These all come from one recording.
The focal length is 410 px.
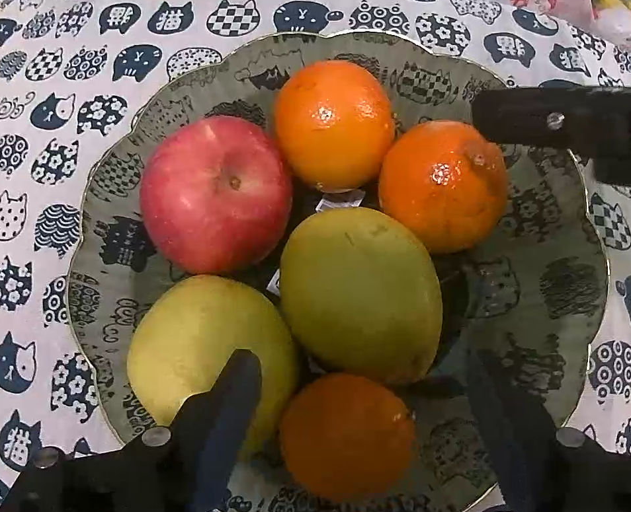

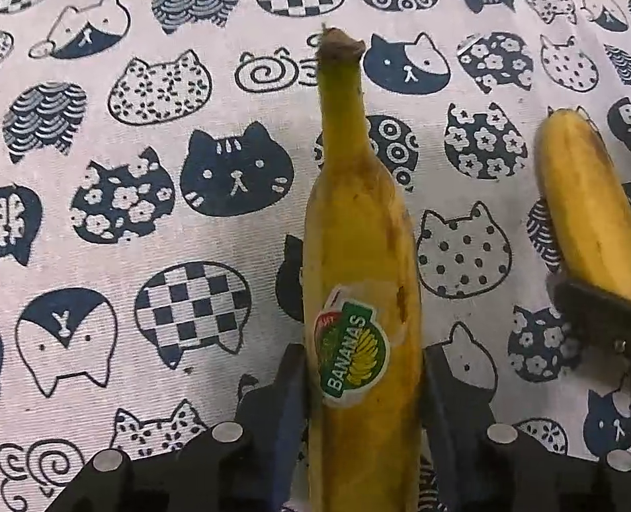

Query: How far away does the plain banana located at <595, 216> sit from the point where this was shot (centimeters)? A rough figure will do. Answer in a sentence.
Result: The camera is 13 cm from the plain banana located at <595, 216>.
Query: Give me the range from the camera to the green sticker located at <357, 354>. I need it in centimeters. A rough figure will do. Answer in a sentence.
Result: That's 10 cm.
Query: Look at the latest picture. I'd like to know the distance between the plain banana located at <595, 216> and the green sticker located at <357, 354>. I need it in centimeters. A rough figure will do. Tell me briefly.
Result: About 11 cm apart.
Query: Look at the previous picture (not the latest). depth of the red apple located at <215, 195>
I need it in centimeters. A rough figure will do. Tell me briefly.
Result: About 16 cm from the camera.
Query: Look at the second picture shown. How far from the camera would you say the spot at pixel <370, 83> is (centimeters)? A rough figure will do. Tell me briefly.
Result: Approximately 16 cm.
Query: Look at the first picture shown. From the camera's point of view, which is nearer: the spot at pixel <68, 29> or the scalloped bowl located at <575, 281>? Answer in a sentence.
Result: The nearer one is the scalloped bowl located at <575, 281>.
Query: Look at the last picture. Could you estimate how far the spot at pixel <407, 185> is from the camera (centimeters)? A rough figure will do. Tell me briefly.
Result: Looks like 15 cm.
